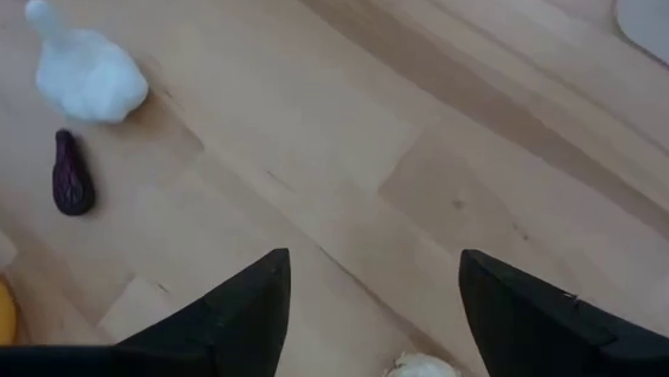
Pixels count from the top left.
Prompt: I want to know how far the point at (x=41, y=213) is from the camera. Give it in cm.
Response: 27.2 cm

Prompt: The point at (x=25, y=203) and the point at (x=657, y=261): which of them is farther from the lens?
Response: The point at (x=25, y=203)

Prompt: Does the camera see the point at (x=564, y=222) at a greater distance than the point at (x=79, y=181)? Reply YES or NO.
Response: NO

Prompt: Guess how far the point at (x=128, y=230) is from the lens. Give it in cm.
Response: 25.9 cm

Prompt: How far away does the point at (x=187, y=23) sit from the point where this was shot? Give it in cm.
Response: 27.0 cm

